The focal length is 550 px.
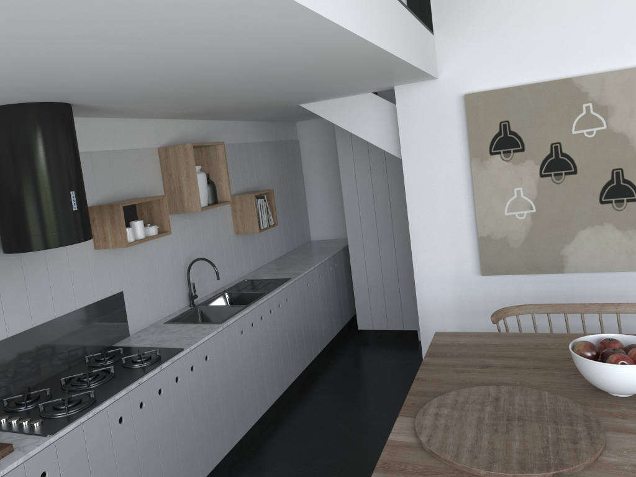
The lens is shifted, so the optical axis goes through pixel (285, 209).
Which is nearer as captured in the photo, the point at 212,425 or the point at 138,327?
the point at 212,425

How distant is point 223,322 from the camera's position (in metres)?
3.56

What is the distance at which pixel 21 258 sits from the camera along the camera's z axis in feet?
9.28

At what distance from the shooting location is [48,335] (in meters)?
2.94

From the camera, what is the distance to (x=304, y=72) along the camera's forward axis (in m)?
2.65

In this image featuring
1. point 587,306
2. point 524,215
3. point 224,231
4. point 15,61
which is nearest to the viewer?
point 15,61

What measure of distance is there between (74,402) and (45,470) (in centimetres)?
35

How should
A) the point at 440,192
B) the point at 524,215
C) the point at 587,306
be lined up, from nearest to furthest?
the point at 587,306, the point at 524,215, the point at 440,192

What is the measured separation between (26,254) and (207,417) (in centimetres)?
139

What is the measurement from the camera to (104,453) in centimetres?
248

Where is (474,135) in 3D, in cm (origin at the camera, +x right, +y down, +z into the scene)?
(124, -49, 361)

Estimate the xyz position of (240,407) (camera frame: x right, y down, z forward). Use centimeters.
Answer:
(-30, 130, 360)

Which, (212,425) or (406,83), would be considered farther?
(406,83)

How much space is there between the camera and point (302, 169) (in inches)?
252

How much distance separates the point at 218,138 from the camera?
474 cm

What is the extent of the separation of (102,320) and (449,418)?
85.7 inches

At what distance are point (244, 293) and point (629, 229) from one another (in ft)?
8.75

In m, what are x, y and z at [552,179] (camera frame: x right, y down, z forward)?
(1.68, -0.19, 3.46)

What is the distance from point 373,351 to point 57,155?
3.56 meters

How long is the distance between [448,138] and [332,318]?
2.30 metres

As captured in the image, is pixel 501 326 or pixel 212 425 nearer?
pixel 212 425

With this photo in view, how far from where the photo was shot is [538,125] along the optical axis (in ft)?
11.3

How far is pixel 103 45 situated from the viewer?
1625 mm
